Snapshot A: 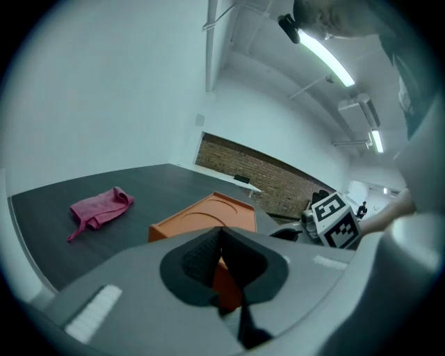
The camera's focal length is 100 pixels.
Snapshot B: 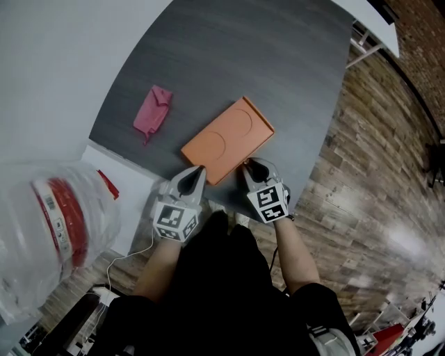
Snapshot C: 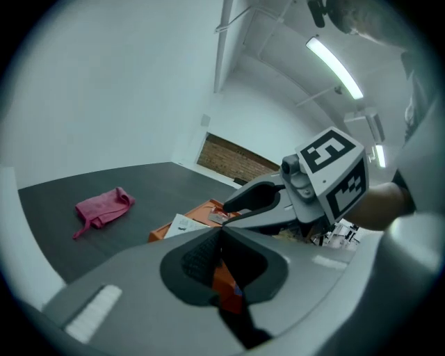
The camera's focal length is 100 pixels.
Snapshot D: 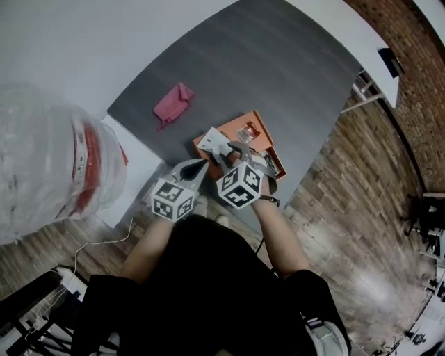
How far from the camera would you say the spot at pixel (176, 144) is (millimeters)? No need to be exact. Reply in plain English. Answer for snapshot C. From the lens, the spot at pixel (176, 144) is about 1039 mm away.
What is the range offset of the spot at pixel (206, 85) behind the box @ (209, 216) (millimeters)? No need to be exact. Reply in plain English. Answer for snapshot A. Seen from the camera, the spot at pixel (206, 85) lies further off than the box @ (209, 216) by about 1101 mm.
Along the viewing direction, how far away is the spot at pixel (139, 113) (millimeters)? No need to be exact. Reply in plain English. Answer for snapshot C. The depth of the spot at pixel (139, 113) is 383 mm.
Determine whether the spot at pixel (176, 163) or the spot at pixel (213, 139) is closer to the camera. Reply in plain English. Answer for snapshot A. The nearer to the camera, of the spot at pixel (176, 163) and the spot at pixel (213, 139), is the spot at pixel (176, 163).
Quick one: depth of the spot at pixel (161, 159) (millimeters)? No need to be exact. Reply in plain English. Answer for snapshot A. From the lens, the spot at pixel (161, 159) is about 871 mm away.
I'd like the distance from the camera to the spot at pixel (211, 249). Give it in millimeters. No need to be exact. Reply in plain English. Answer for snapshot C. Measured from the camera, the spot at pixel (211, 249) is 81 mm away.
